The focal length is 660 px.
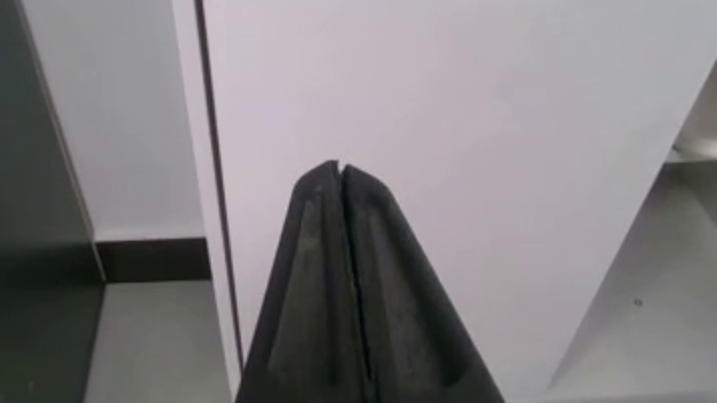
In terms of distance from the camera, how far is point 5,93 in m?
0.522

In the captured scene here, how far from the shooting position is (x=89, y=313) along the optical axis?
0.731 meters

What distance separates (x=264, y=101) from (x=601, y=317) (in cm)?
44.8

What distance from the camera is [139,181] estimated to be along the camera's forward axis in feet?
2.349

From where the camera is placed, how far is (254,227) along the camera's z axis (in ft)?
1.247

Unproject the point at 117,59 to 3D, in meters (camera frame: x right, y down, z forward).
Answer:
(-0.232, -0.137, 0.612)

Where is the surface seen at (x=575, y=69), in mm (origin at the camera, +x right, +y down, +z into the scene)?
(105, -65, 336)

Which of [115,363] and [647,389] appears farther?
[115,363]

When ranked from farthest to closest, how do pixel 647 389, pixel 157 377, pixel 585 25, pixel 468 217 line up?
pixel 157 377 > pixel 647 389 > pixel 468 217 > pixel 585 25

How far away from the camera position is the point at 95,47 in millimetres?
599

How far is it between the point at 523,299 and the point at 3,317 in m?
0.398

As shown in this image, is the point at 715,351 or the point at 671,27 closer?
the point at 671,27

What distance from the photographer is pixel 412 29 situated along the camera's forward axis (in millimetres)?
306

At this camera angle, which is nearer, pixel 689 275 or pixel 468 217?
pixel 468 217

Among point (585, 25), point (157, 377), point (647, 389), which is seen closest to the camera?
point (585, 25)

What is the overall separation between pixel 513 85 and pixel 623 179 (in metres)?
0.105

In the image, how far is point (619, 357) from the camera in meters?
0.612

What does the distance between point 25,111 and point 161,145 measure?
0.502 ft

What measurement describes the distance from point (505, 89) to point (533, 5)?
4.5cm

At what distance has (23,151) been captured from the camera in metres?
0.557

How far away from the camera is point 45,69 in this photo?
608 mm

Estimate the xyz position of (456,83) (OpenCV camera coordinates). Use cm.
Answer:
(4.7, -5.8, 33.1)

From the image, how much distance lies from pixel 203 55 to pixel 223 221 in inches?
4.36
